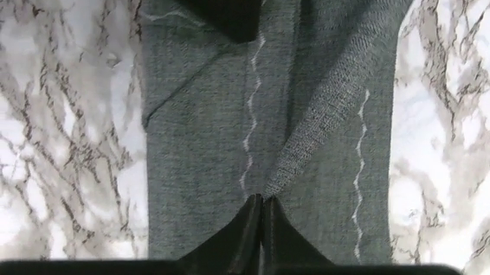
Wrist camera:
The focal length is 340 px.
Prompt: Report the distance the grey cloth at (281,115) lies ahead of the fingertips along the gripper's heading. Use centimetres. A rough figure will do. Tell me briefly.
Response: 6cm.

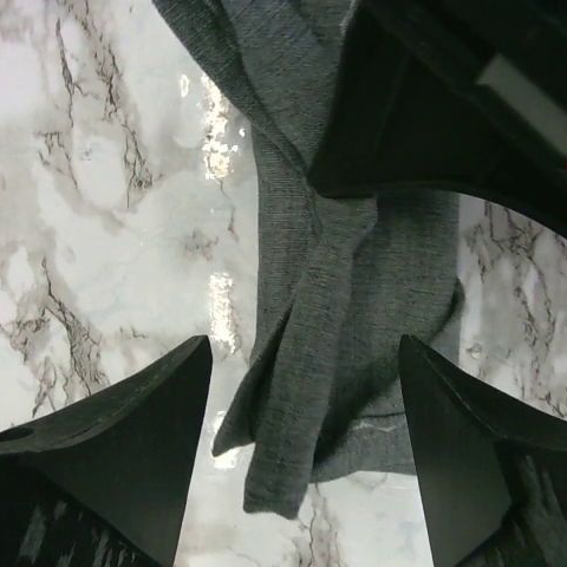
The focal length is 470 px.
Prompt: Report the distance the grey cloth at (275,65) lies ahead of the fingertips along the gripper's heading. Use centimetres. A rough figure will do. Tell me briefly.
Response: 9cm.

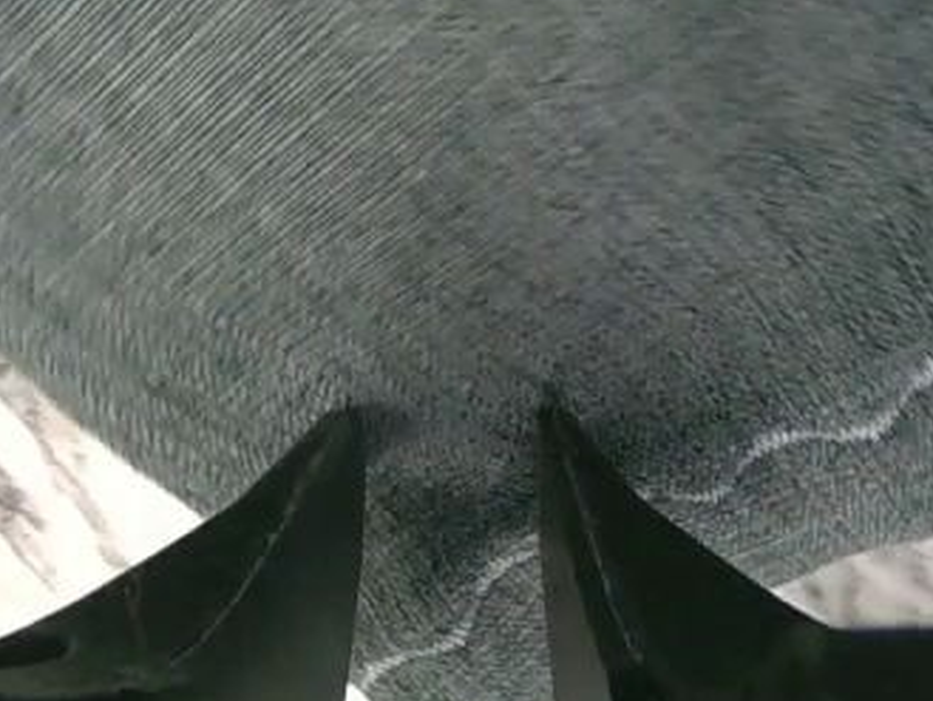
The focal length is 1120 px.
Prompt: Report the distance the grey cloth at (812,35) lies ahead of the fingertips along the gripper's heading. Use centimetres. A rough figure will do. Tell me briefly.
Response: 1cm.

